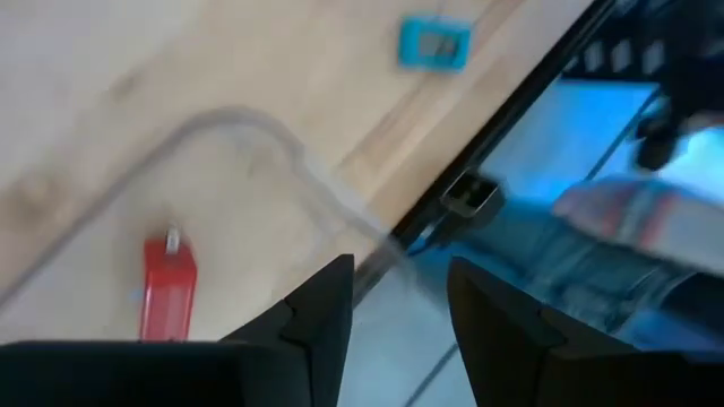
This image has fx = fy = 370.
If the column index for the red plug were accidentally copied from the blue block @ [433, 35], would it be too small or too large, with columns numbered left to right?
Too large

Relative to the red plug, is steering to the left a move toward or away from it?
Toward

